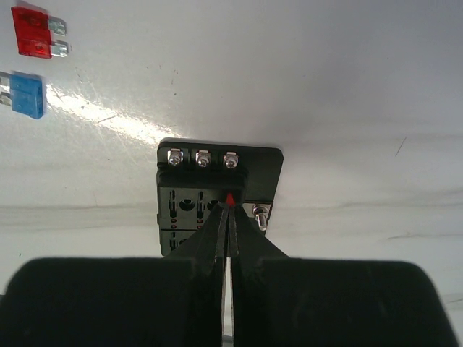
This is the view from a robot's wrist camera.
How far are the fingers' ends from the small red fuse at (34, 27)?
0.12 meters.
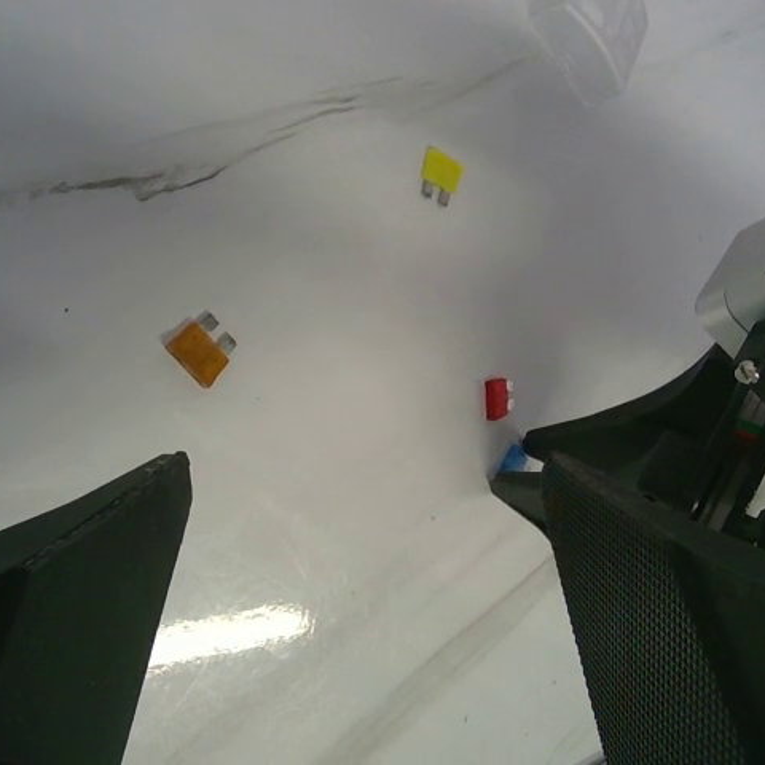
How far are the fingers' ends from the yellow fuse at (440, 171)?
0.16 meters.
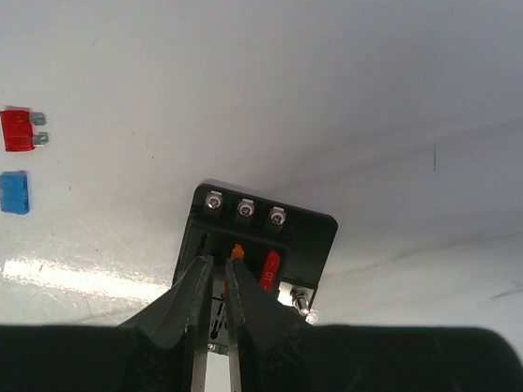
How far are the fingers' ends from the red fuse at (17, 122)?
0.11 meters.
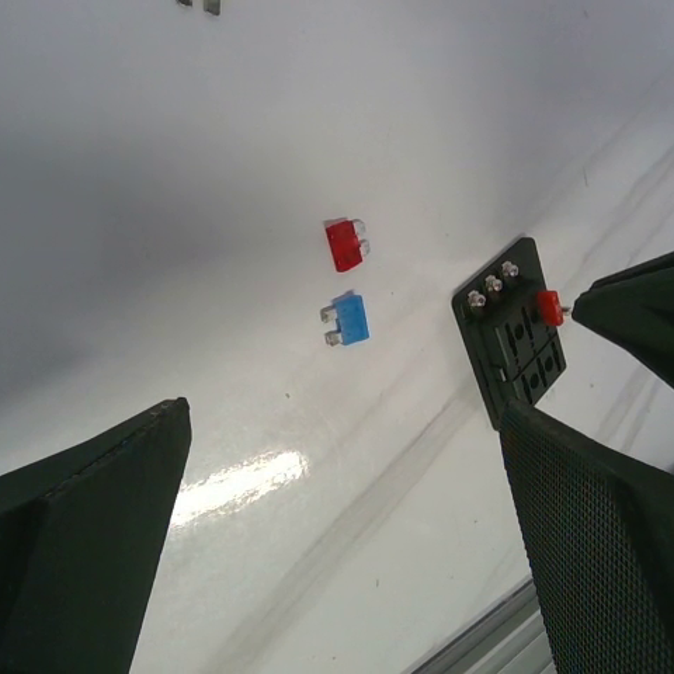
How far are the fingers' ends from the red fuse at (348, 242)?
0.09 meters.
